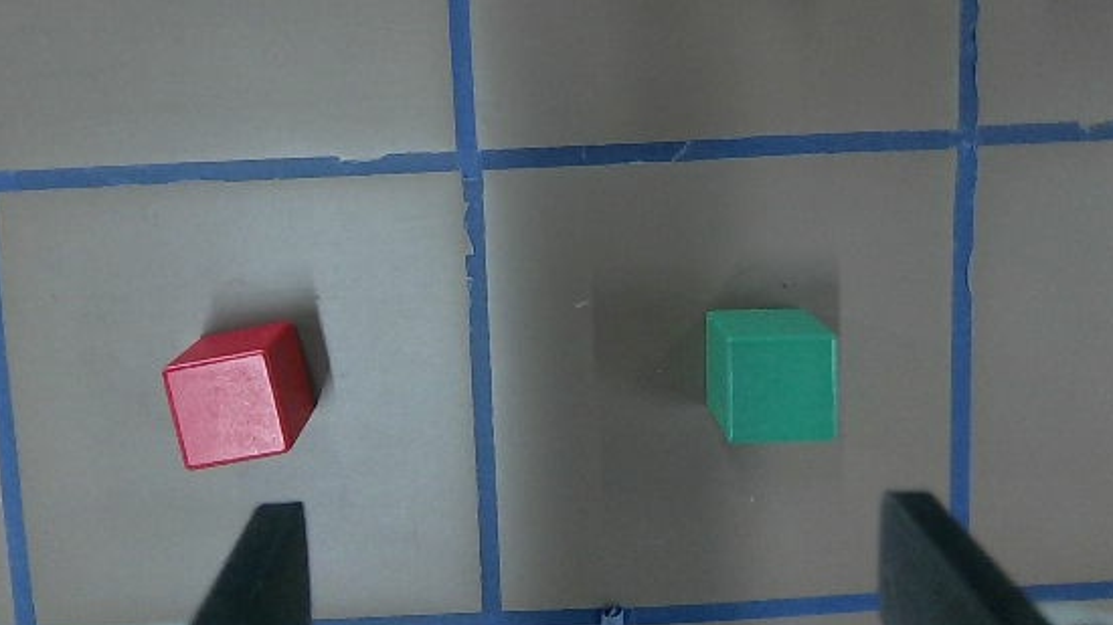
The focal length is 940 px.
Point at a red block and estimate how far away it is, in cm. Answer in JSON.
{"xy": [239, 391], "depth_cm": 41.9}
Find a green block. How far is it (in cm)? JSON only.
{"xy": [772, 359], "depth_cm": 42.5}
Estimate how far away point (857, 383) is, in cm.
47.1
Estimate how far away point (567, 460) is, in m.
0.48
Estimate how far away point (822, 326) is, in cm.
43.3
